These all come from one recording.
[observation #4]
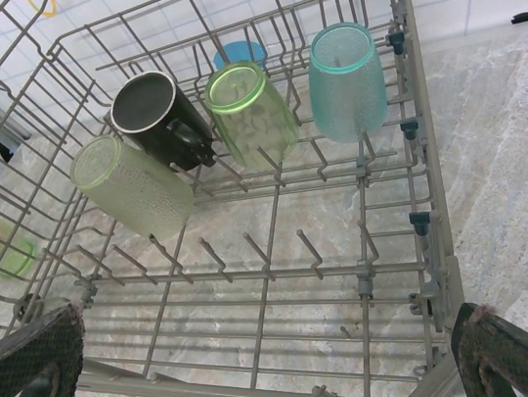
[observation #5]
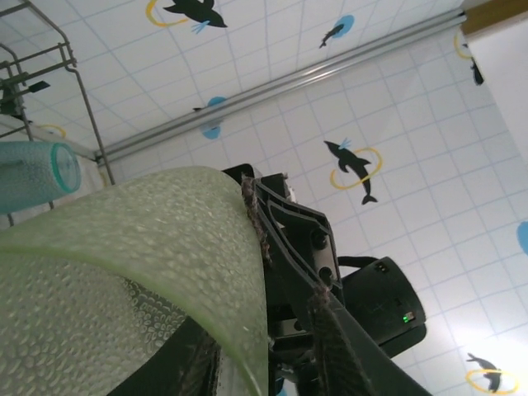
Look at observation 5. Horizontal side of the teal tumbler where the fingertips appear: right
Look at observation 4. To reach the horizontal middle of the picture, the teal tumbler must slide left.
